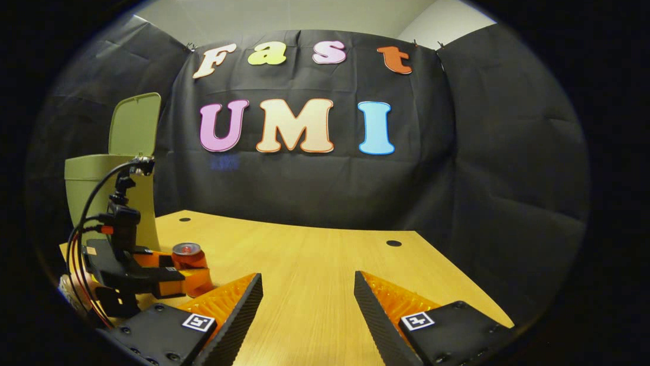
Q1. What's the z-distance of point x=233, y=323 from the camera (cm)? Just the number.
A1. 6.4

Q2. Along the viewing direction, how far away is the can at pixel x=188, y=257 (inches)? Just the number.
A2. 9.0

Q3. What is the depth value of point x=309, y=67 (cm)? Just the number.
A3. 85.8

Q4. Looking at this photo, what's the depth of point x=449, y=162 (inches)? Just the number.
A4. 31.5

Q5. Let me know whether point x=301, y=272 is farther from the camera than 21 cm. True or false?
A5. true

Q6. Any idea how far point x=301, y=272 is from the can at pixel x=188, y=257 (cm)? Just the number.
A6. 25.6

